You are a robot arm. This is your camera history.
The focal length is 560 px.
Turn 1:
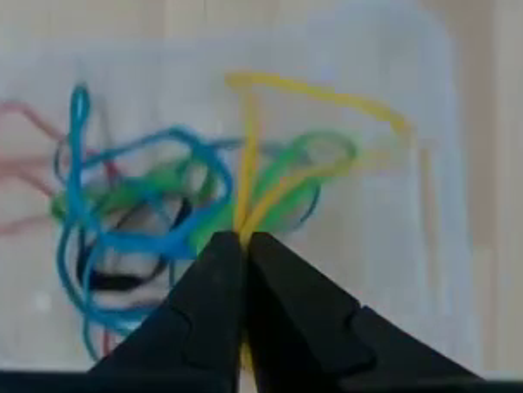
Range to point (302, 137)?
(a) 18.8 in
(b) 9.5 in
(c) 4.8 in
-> b
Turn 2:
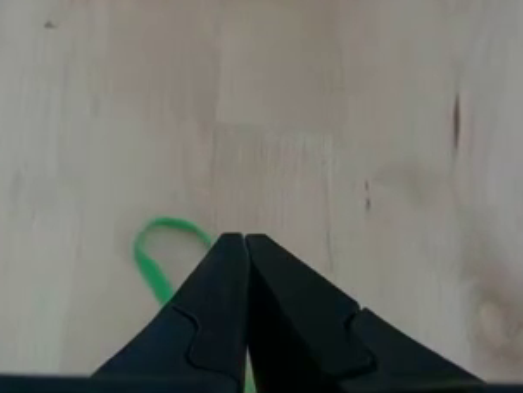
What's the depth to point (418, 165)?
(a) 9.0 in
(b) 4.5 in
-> a
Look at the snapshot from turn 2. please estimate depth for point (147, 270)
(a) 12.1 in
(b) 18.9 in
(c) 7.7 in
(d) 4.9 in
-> c
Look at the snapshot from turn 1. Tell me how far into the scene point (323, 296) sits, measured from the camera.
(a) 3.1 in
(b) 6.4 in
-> a
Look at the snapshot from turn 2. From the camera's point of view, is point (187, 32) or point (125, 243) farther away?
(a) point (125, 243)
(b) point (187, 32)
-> b
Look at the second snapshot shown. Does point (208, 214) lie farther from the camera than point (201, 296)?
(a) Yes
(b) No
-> a
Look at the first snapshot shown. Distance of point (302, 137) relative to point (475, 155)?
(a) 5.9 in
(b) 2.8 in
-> b
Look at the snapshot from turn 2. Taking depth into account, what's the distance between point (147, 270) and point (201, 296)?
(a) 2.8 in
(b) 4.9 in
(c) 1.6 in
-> b
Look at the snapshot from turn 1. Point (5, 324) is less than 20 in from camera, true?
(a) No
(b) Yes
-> b
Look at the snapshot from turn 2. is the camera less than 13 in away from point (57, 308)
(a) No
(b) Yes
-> b
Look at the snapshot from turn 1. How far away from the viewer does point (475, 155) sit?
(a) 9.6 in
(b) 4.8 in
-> a
